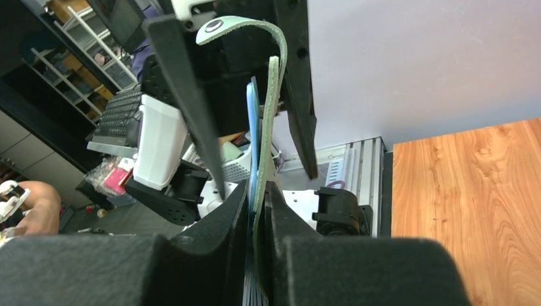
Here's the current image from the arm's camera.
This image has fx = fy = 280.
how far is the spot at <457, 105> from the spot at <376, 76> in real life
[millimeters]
180 mm
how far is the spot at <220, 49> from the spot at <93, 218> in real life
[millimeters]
4367 mm
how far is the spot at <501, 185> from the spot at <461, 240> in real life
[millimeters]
124 mm
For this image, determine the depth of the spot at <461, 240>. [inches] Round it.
The spot at <461, 240> sits about 18 in away.
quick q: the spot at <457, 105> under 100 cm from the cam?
Yes.
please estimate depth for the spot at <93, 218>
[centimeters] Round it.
The spot at <93, 218> sits about 376 cm away.
